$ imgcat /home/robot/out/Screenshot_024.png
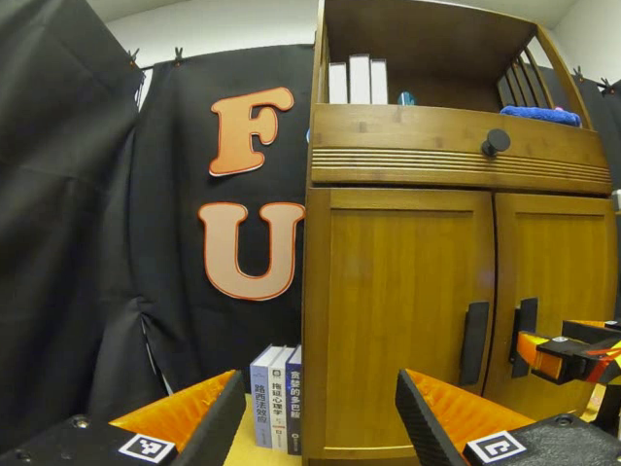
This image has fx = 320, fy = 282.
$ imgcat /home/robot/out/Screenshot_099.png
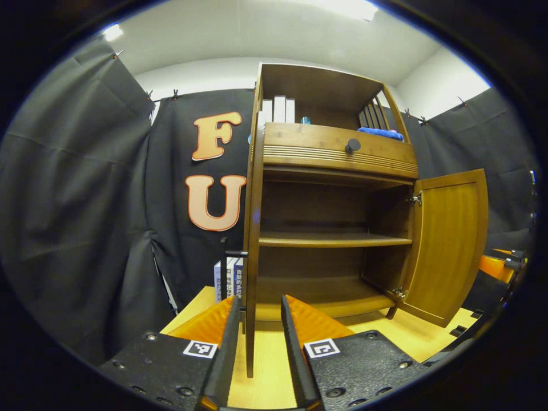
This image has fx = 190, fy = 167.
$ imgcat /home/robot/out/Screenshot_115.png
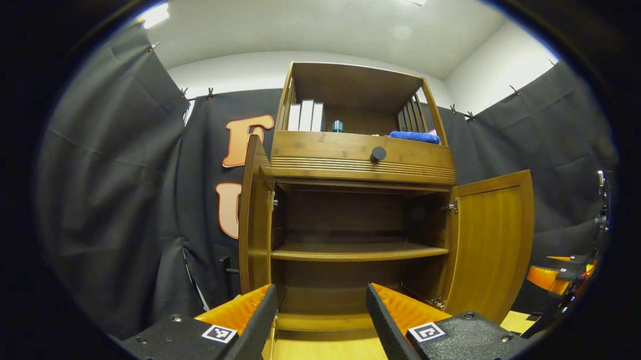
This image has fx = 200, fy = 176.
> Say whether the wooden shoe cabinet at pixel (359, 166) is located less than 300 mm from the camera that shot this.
No
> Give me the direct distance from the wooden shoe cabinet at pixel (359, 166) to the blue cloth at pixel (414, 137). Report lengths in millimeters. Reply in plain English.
Measured in 3D, the distance from the wooden shoe cabinet at pixel (359, 166) to the blue cloth at pixel (414, 137) is 254 mm.
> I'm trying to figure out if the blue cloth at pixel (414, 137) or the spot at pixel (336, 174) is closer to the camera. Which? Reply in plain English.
Depth-wise, of the blue cloth at pixel (414, 137) and the spot at pixel (336, 174), the nearer is the spot at pixel (336, 174).
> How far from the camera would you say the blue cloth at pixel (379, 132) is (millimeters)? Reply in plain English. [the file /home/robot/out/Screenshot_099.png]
The depth at the blue cloth at pixel (379, 132) is 533 mm.
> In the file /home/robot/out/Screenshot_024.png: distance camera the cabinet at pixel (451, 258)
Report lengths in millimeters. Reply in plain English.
The distance between the camera and the cabinet at pixel (451, 258) comes out to 415 mm.
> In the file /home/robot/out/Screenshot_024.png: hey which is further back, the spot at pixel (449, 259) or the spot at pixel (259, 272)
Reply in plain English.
Looking at the spot at pixel (449, 259) and the spot at pixel (259, 272), the one further back is the spot at pixel (259, 272).
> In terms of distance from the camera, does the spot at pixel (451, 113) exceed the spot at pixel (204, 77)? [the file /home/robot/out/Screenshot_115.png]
No
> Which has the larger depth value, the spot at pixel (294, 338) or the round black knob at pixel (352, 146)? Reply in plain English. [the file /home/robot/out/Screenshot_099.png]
Given the spot at pixel (294, 338) and the round black knob at pixel (352, 146), the farther one from the lens is the round black knob at pixel (352, 146).
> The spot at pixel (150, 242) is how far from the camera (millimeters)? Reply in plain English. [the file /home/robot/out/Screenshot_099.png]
From the lens, the spot at pixel (150, 242) is about 796 mm away.
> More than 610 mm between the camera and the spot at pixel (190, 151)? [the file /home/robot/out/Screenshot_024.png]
Yes
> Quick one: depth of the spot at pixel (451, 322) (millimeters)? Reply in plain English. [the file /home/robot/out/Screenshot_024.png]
The spot at pixel (451, 322) lies at roughly 406 mm from the camera.
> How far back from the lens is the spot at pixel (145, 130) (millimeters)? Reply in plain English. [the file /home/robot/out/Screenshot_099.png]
From the lens, the spot at pixel (145, 130) is about 797 mm away.
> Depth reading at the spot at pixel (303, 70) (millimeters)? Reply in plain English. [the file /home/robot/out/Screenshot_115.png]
The estimated depth of the spot at pixel (303, 70) from the camera is 748 mm.
